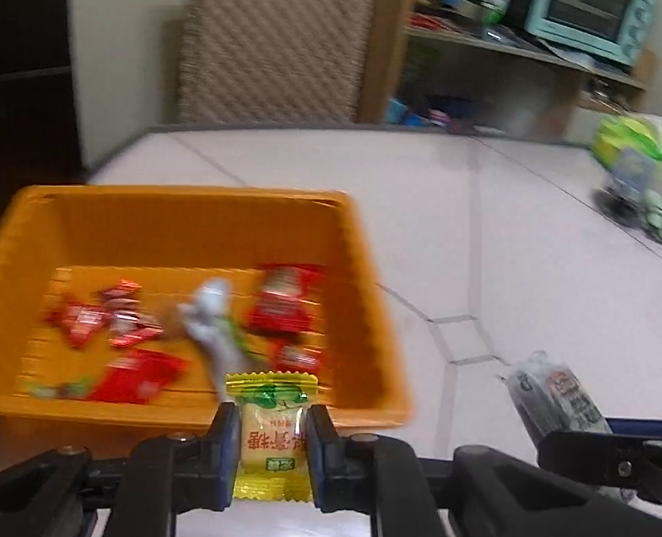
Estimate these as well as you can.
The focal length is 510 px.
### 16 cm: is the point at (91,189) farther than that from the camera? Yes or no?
Yes.

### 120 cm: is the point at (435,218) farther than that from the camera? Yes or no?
No.

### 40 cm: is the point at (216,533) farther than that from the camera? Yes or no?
No.

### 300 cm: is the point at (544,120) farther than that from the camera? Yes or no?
No.

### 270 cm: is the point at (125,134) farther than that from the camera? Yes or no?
No.

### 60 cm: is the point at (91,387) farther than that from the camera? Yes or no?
No.

